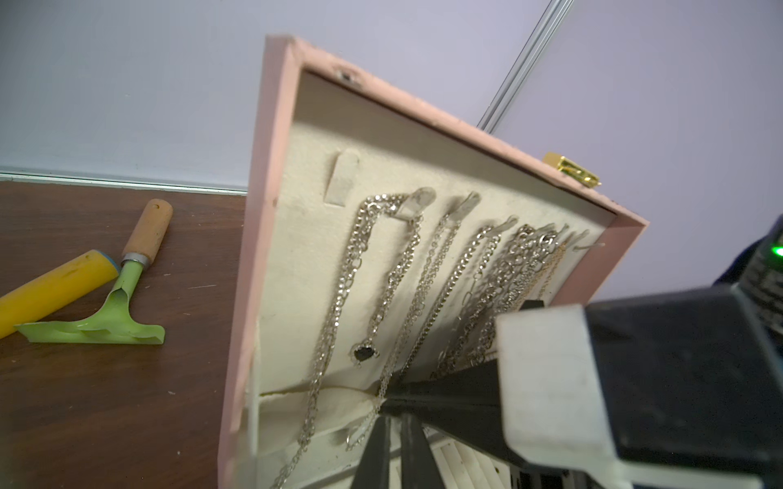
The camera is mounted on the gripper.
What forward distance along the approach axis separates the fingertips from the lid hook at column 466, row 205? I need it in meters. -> 0.042 meters
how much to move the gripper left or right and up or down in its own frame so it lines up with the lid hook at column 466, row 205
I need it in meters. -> 0.029 meters right; 0.058 meters up
